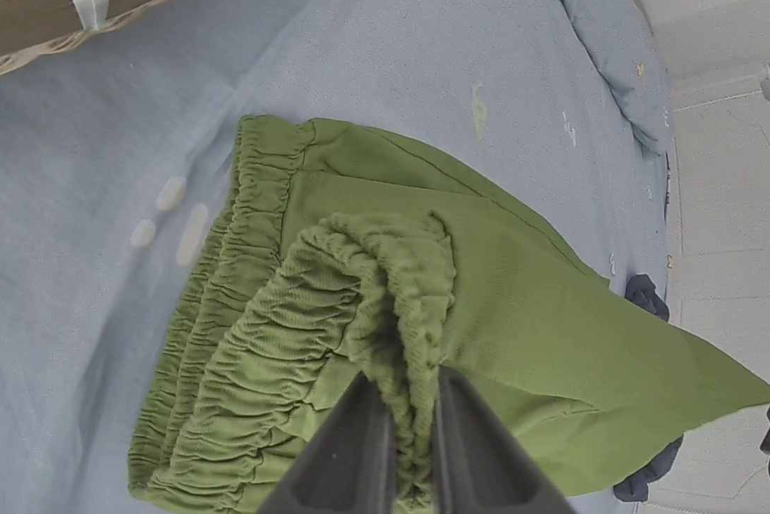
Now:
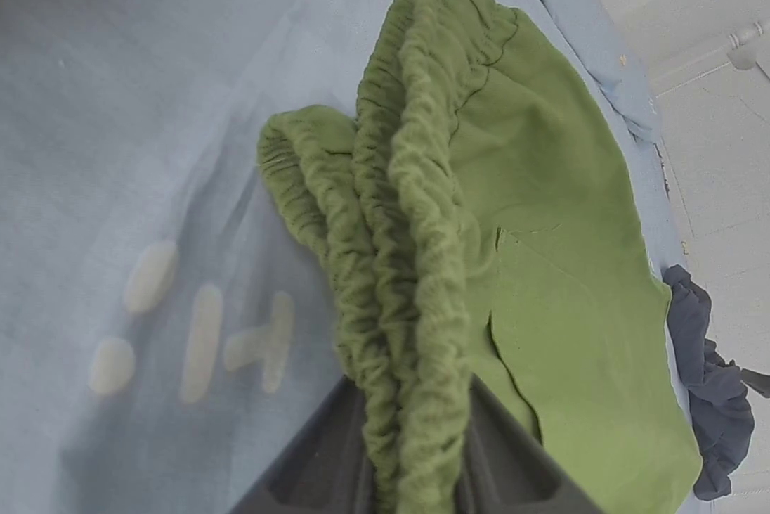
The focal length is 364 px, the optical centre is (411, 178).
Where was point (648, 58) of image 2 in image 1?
[684, 68]
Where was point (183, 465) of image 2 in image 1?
[168, 300]
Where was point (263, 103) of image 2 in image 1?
[251, 103]
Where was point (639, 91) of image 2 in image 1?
[653, 102]
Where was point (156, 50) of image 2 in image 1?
[188, 59]
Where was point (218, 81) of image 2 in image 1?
[225, 81]
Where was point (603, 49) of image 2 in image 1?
[619, 56]
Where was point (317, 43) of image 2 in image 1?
[302, 51]
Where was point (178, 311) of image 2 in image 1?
[183, 216]
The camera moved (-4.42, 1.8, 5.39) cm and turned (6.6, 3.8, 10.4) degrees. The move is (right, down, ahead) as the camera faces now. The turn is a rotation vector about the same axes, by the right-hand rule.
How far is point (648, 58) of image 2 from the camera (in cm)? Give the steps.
Match in image 1: (684, 68)
Lens distortion: too large to triangulate
Depth ≈ 131.3 cm
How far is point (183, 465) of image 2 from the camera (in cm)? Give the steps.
Match in image 1: (168, 300)
Lens distortion: too large to triangulate
Depth ≈ 5.7 cm
